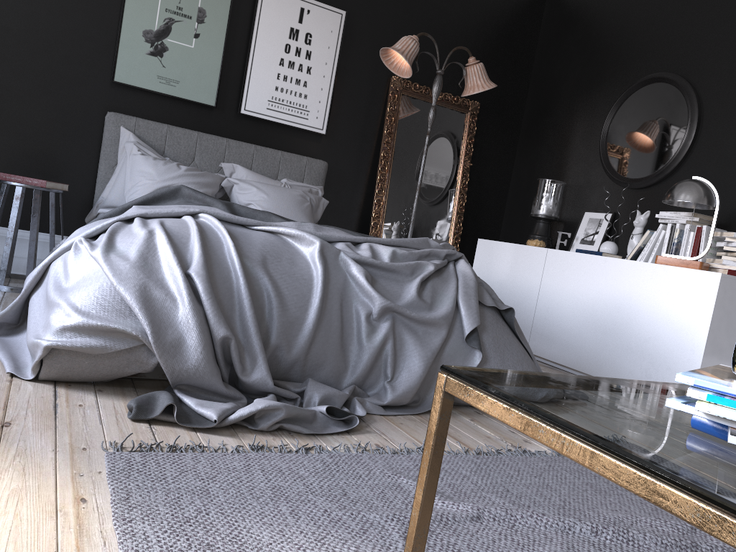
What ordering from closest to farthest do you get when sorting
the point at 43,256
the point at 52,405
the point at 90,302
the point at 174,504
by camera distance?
the point at 174,504, the point at 52,405, the point at 90,302, the point at 43,256

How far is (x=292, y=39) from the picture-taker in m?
5.29

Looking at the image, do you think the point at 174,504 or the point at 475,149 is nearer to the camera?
the point at 174,504

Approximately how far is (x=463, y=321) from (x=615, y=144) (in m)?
3.14

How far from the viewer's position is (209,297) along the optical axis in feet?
7.89

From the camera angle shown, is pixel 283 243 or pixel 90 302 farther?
pixel 283 243

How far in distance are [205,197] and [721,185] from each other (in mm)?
3564

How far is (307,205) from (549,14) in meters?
3.40

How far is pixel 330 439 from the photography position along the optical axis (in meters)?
2.27

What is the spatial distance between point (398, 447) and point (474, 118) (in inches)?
180

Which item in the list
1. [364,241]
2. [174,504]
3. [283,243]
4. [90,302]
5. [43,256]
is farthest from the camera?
[43,256]

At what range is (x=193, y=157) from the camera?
4.97m

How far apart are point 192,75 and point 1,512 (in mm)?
4232

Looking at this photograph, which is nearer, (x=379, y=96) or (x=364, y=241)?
(x=364, y=241)

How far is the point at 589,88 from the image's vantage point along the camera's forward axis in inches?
226

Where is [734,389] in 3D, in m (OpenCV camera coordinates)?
(0.41, 0.11, 0.70)

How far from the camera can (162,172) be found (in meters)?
4.41

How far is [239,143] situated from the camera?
513cm

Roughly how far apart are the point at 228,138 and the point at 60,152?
1265mm

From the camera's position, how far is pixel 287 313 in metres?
2.64

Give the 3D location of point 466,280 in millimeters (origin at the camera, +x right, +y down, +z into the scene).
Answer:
(488, -40, 3169)

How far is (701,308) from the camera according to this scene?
3801 millimetres

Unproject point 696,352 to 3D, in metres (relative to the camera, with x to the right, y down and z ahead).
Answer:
(1.96, 0.38, 3.80)
